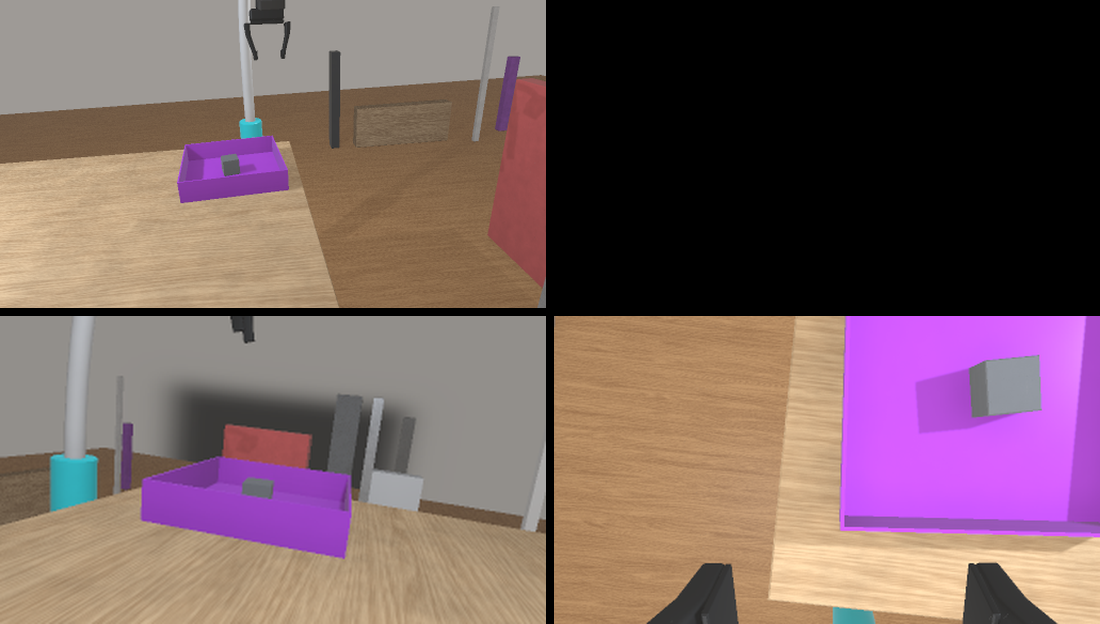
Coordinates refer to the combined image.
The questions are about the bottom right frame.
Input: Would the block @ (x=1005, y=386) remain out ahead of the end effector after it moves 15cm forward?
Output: yes
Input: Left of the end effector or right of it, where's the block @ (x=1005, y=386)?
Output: right
